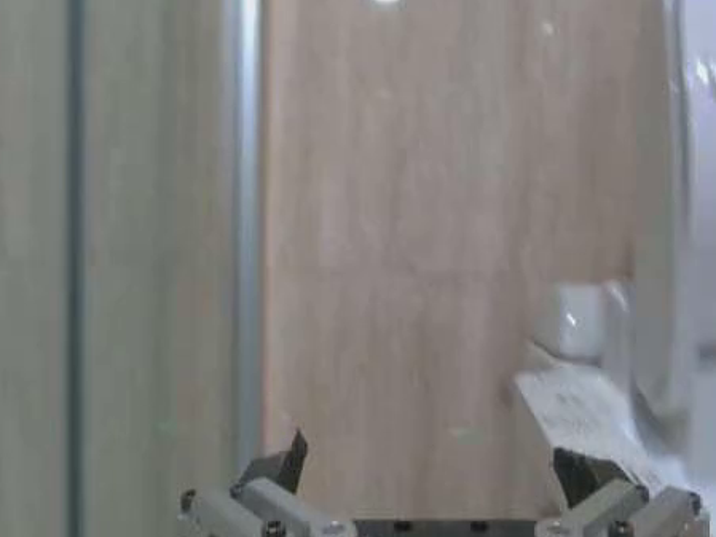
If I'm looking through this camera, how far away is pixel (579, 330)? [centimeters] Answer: 55.2 cm
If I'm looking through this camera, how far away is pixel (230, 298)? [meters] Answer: 0.655 m
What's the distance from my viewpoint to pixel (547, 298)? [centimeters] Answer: 62.2 cm
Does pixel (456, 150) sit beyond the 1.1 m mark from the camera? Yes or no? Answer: no
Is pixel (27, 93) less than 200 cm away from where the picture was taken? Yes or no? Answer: yes
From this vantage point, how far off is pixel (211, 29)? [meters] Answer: 0.724 m
